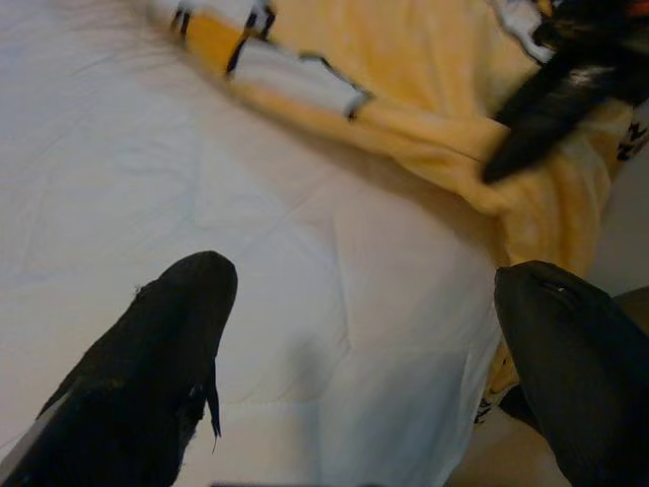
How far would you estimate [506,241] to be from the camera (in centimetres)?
25.0

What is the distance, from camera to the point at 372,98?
248 millimetres

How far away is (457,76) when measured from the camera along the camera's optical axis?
293 mm

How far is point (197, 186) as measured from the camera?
30.7cm

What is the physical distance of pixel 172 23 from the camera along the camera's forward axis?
14.16 inches

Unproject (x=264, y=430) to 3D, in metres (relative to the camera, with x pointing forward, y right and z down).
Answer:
(0.231, -0.036, 0.101)

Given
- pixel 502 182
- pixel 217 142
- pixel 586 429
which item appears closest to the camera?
pixel 586 429

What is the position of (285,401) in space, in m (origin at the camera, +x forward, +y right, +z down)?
(0.238, -0.025, 0.087)

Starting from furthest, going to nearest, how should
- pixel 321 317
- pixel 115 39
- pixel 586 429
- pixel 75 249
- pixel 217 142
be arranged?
pixel 115 39, pixel 217 142, pixel 75 249, pixel 321 317, pixel 586 429

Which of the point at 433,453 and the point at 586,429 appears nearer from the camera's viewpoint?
the point at 586,429

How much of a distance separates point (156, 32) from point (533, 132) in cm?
36.2

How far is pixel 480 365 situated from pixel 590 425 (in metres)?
0.237

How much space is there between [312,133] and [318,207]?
0.068 metres

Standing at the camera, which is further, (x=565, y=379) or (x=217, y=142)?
(x=217, y=142)

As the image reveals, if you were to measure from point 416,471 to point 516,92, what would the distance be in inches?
8.99

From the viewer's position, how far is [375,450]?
242 mm

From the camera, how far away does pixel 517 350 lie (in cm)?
9.0

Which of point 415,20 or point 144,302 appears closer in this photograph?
point 144,302

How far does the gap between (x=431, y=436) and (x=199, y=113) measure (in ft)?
0.971

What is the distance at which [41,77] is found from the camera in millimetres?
387

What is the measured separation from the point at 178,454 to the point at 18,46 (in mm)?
500

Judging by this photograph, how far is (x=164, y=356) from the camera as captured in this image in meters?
0.067

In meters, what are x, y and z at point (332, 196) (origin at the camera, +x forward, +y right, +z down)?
(0.295, 0.002, -0.035)
